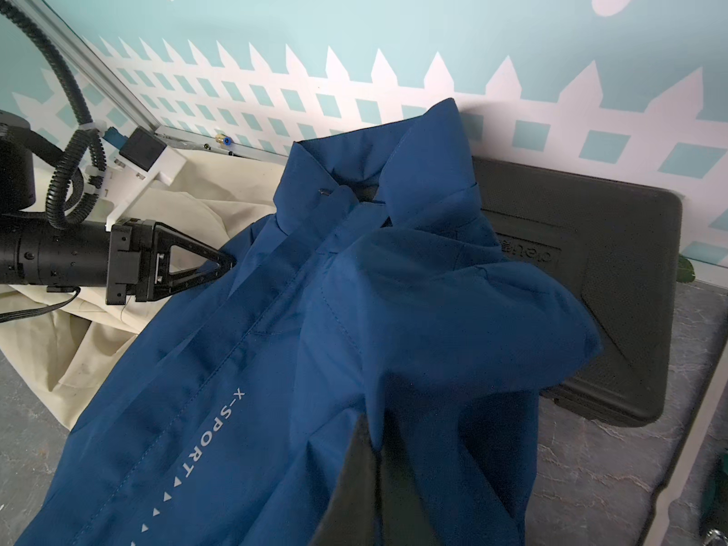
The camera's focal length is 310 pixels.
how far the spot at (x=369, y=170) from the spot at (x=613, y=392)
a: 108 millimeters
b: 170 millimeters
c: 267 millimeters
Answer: c: 267 millimeters
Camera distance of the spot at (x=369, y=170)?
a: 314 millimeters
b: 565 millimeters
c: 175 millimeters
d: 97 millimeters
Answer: a: 314 millimeters
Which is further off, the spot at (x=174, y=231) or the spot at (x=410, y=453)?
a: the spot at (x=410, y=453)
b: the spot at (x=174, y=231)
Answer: b: the spot at (x=174, y=231)
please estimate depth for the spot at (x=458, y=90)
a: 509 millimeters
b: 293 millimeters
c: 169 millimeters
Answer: b: 293 millimeters
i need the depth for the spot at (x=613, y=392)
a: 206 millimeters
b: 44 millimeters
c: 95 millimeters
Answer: a: 206 millimeters
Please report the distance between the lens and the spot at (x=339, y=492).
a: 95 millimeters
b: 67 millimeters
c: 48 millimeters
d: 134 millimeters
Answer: b: 67 millimeters
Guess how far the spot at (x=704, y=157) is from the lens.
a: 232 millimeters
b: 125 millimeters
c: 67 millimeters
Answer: a: 232 millimeters
